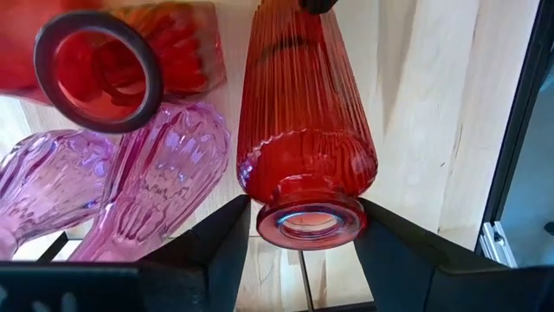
Prompt: Which way does the pink vase seen at x=177, y=161 travel if it's shoved outward, away from the photo's middle, right or left?
Response: Left.

Prompt: Suppose a toss meant for the red vase seen at x=306, y=159 hit the pink vase seen at x=177, y=161 instead. Did it go wide to the left or right of the target, as seen by the camera?
Response: Left.

Prompt: If the pink vase seen at x=177, y=161 were picked up and set down right beside the red vase seen at x=306, y=159, would it have moved mostly toward the camera or away from the camera?
Response: Toward the camera.

